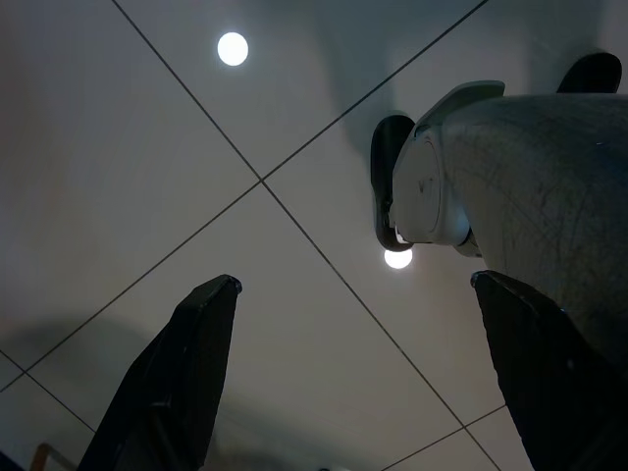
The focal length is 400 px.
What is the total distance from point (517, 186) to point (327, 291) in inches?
21.21

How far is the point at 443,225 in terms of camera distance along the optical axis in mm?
221

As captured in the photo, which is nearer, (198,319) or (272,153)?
(198,319)

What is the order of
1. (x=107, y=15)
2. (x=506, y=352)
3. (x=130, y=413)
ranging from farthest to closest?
(x=107, y=15)
(x=506, y=352)
(x=130, y=413)

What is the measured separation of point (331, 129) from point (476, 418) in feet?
1.885

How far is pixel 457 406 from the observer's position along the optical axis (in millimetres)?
724

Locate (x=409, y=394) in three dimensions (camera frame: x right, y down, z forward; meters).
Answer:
(0.167, 0.288, 0.725)

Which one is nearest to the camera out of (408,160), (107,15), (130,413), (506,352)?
(130,413)

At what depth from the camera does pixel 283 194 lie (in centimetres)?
60.4

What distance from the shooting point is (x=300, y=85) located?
1.806ft

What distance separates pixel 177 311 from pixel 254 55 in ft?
1.728

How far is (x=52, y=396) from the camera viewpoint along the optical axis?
2.483 feet

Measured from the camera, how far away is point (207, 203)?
61.1 cm

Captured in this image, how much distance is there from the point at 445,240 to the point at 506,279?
137 mm

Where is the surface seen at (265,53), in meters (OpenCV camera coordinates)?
(-0.070, -0.246, 0.539)

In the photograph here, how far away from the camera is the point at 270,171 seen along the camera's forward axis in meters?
0.589

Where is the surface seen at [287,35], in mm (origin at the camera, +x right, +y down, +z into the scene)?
(-39, -264, 528)

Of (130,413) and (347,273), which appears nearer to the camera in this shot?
(130,413)

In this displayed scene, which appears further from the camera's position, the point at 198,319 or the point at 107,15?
the point at 107,15

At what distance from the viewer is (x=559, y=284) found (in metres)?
0.107

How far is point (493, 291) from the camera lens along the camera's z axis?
0.097m

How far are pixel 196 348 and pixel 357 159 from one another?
0.528 meters

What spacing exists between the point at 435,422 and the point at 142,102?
0.734 m
